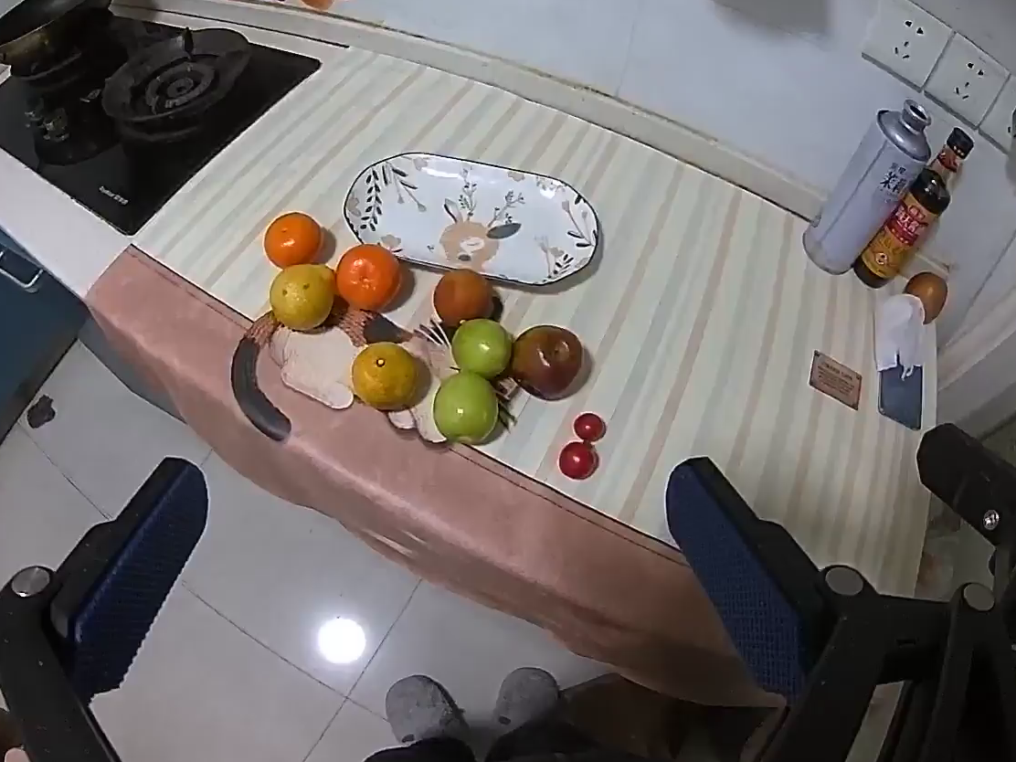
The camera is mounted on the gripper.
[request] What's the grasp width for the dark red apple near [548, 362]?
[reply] roughly 7.0 centimeters
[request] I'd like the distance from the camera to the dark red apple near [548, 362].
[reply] Looks like 47.9 centimeters.
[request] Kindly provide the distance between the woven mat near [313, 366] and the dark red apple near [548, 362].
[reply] About 22.4 centimeters.
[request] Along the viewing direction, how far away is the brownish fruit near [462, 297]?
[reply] That's 52.1 centimeters.
